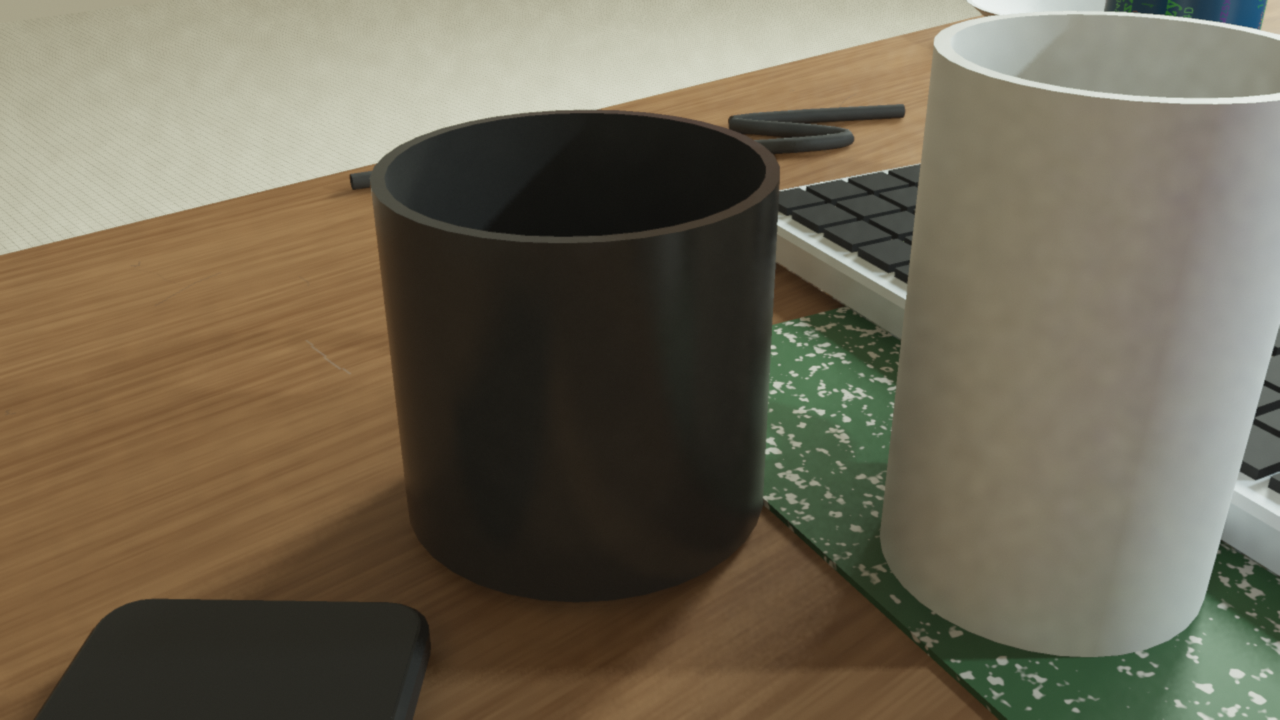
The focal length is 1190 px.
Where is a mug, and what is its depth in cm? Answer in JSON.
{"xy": [580, 347], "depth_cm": 22.6}
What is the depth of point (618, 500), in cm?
24.3
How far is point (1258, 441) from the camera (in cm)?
27.9
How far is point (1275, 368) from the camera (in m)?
0.31
